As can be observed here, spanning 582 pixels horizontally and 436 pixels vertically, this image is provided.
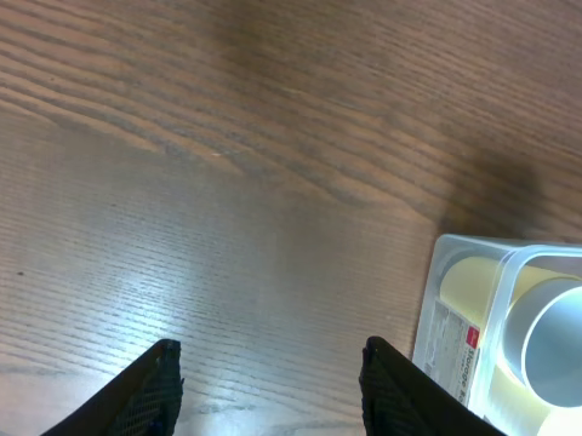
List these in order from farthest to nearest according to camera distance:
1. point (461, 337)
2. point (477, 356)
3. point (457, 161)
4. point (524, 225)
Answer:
1. point (524, 225)
2. point (457, 161)
3. point (461, 337)
4. point (477, 356)

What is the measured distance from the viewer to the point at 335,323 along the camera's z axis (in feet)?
1.072

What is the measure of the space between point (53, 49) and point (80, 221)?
0.390 feet

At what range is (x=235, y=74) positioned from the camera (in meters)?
0.281

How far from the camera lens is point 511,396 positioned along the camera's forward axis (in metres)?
0.281

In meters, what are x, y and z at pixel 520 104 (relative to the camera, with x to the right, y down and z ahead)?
(0.184, -0.091, 0.329)

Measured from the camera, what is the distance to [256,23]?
27.8cm

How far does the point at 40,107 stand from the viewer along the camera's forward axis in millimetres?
258

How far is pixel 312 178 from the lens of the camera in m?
0.304

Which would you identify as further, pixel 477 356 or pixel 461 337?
pixel 461 337

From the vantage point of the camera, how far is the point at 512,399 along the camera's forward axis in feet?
0.918

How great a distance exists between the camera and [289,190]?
0.302 m

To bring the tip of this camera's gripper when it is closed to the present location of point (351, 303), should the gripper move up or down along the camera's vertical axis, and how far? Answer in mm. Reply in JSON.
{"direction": "down", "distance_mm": 36}

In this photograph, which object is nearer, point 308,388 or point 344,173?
point 344,173

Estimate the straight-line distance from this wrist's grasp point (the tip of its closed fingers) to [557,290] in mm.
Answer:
210

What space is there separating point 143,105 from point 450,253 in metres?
0.256

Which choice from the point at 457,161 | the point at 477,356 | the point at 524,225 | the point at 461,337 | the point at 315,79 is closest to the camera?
the point at 477,356

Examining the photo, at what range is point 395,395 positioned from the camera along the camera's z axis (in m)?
0.071

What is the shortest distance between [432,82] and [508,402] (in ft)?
0.783

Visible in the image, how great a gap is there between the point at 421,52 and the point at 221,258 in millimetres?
218

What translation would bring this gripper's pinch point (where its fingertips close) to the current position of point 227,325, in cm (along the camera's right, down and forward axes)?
(-4.3, 5.1, 21.4)

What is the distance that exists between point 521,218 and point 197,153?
275 mm

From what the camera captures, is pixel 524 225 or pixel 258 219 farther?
pixel 524 225

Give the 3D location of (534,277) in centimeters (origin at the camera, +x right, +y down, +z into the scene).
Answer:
(14.9, 3.7, 25.1)

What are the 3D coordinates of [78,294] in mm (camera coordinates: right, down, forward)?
(-159, 58, 282)

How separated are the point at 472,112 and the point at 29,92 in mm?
328

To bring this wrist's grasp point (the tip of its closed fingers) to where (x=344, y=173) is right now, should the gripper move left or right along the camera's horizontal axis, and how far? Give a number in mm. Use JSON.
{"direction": "right", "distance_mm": 49}
